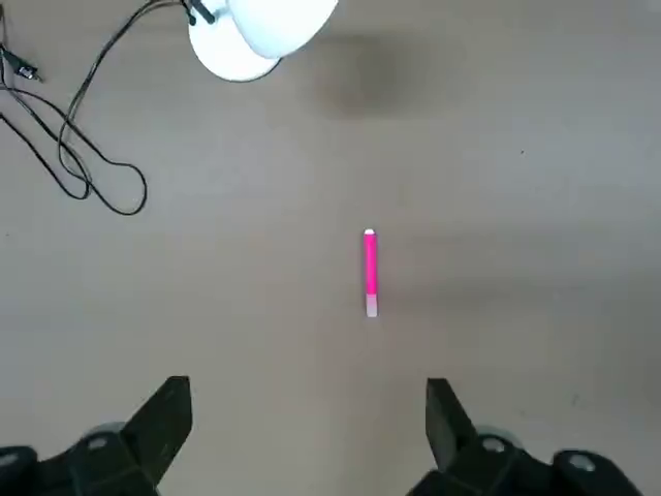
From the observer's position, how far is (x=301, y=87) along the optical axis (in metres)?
0.579

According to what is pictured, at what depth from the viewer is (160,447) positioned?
0.383ft

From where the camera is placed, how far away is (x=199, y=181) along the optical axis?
0.599m

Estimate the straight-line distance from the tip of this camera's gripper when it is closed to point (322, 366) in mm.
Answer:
493

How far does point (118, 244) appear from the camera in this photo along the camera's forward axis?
614 millimetres

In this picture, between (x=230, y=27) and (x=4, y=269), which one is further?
(x=4, y=269)

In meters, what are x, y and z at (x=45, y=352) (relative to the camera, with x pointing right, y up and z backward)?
(-0.461, -0.160, -0.638)

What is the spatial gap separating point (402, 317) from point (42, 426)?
24.21 inches

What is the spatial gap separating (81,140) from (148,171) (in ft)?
0.360

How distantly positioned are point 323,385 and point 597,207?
0.498 m

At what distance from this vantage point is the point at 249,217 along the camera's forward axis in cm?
60.5

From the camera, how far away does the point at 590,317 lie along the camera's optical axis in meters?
0.615

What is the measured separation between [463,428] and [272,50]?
1.037ft

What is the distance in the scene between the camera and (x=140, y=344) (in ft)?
2.079

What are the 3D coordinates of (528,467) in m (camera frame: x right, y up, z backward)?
(0.047, -0.051, -0.094)

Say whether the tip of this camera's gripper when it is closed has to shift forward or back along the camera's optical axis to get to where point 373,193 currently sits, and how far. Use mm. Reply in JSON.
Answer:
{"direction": "forward", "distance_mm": 440}

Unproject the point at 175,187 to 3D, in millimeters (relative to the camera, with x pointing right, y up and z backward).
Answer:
(-237, 100, -601)

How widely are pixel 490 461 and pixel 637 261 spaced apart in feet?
2.195

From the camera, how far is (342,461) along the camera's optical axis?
0.653 meters

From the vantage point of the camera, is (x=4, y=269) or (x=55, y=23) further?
(x=4, y=269)

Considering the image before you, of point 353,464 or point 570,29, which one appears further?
point 353,464

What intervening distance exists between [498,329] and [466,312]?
0.057 metres

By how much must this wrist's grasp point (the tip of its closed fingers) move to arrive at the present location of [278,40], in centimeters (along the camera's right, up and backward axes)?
(-3.4, 21.9, -15.9)

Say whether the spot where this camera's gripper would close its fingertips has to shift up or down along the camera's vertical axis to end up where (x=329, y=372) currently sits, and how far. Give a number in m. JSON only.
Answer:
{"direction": "down", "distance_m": 0.137}

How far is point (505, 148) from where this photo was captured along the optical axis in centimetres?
58.4
